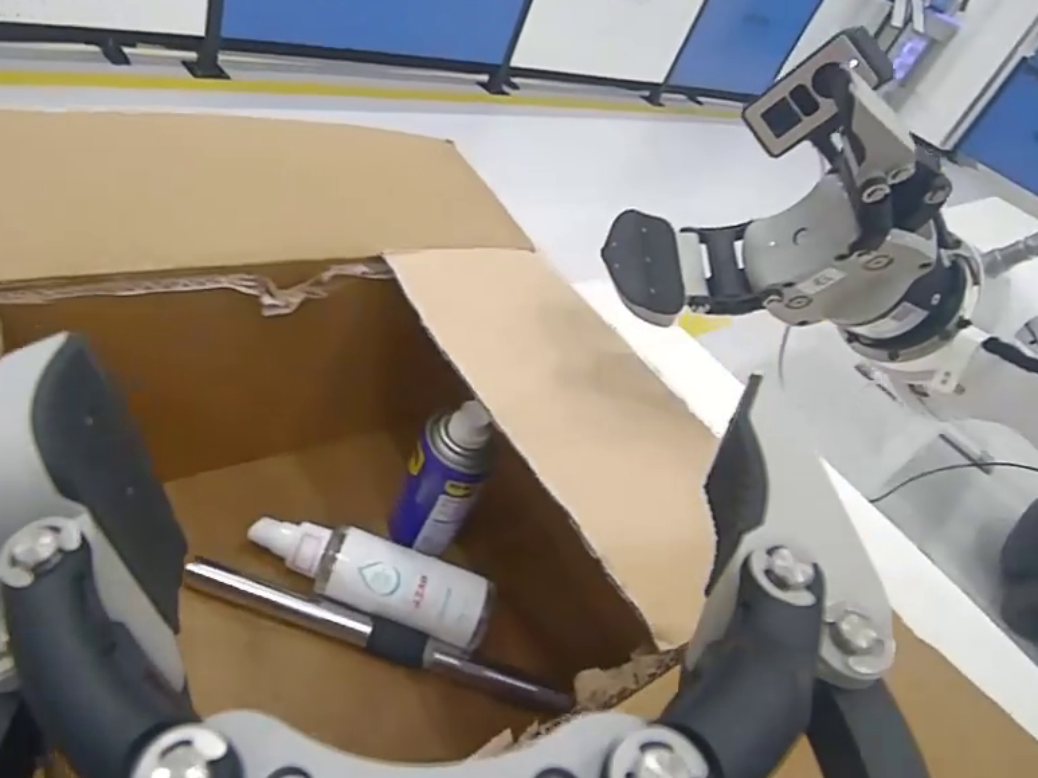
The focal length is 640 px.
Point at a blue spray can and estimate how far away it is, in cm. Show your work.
Pixel: (454, 449)
Opposite edges: (410, 460), (478, 491)
Apparent size = √((478 - 410)² + (491 - 460)²) = 75 px
Real size ≈ 4.1 cm
Depth = focal length · real size / apparent size = 640 · 4.1 / 75 = 35.0 cm
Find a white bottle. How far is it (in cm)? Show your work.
Pixel: (364, 571)
Opposite edges: (249, 527), (487, 619)
Apparent size = √((487 - 249)² + (619 - 527)²) = 255 px
Real size ≈ 14.3 cm
Depth = focal length · real size / apparent size = 640 · 14.3 / 255 = 35.9 cm
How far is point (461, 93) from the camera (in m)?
3.104
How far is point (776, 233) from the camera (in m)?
0.300
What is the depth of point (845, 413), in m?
1.887
